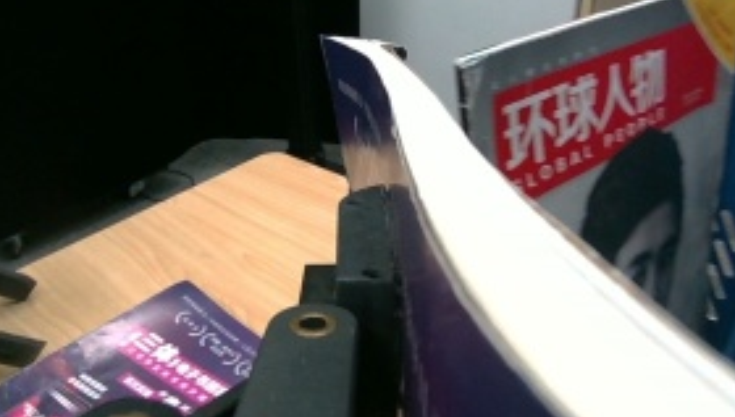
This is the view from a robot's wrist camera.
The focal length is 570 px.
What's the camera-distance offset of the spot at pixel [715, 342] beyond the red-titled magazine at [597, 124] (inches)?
5.6 in
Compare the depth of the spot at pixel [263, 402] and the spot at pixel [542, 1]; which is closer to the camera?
the spot at pixel [263, 402]
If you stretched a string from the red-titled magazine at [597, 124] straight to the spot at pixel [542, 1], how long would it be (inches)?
53.4 in
